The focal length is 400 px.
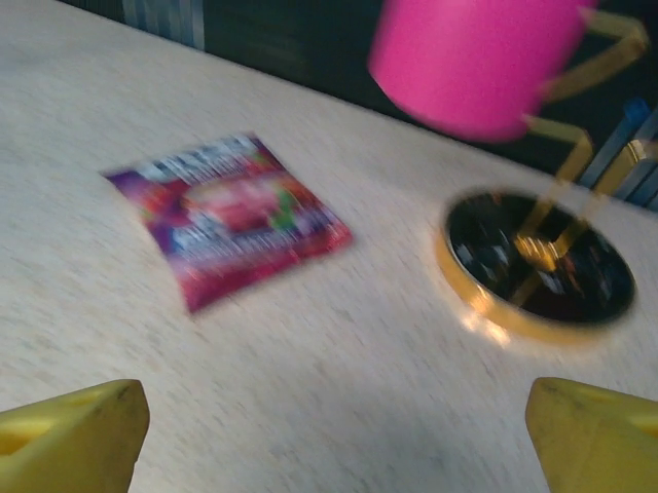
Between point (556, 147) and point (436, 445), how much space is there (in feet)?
1.16

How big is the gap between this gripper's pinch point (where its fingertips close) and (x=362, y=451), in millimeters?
140

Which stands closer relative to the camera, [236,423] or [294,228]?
[236,423]

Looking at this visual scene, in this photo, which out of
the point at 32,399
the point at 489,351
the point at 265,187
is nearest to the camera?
the point at 32,399

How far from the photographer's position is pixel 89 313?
24.3 cm

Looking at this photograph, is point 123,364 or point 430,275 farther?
point 430,275

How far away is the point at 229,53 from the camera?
20.42 inches

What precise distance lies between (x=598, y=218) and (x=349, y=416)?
33.6cm

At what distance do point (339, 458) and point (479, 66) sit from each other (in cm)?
19.6

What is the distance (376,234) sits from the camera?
332 millimetres

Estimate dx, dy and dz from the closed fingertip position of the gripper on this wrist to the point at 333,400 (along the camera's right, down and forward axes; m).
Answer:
(0.000, 0.051, 0.137)

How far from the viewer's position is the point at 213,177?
0.984 ft

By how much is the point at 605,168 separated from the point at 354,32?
1.008ft

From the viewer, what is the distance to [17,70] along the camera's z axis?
425mm

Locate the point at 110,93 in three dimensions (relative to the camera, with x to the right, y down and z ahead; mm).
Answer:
(-232, -165, 420)

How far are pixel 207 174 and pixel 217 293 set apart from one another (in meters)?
0.10

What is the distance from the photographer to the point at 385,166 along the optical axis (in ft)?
1.32

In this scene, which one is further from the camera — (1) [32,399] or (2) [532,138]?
(2) [532,138]

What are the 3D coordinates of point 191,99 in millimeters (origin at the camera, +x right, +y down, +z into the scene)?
(-151, -166, 437)

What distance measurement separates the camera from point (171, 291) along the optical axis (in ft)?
0.86

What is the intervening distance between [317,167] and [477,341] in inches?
8.33

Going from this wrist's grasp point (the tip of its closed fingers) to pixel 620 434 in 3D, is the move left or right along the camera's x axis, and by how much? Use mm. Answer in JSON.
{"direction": "right", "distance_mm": 46}

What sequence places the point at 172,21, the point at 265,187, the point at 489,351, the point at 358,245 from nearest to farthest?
the point at 489,351
the point at 265,187
the point at 358,245
the point at 172,21

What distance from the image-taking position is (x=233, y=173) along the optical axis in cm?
30.5

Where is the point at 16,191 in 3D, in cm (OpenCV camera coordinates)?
(-24.0, -4.5, 30.4)

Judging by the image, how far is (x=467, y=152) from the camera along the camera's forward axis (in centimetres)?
44.9

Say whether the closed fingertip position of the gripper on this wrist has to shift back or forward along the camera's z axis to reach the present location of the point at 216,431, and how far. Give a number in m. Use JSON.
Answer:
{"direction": "forward", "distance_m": 0.115}
